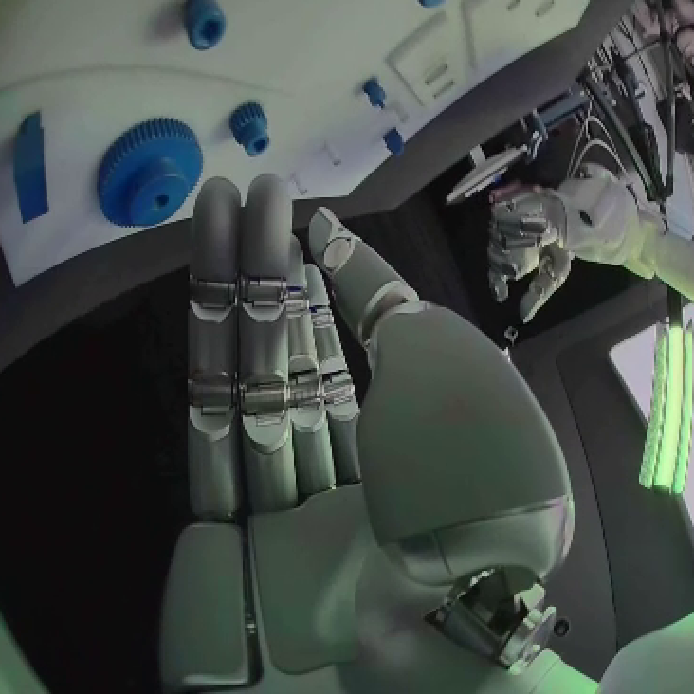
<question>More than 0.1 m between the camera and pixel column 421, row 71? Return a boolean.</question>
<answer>true</answer>
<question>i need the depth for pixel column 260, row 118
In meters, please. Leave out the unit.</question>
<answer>0.121</answer>
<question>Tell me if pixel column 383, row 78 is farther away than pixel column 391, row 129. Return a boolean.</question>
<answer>false</answer>
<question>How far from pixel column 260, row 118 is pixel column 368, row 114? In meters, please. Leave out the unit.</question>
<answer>0.124</answer>
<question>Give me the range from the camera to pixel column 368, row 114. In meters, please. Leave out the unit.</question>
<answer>0.199</answer>
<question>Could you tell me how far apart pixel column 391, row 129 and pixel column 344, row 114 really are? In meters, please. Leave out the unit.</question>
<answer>0.096</answer>
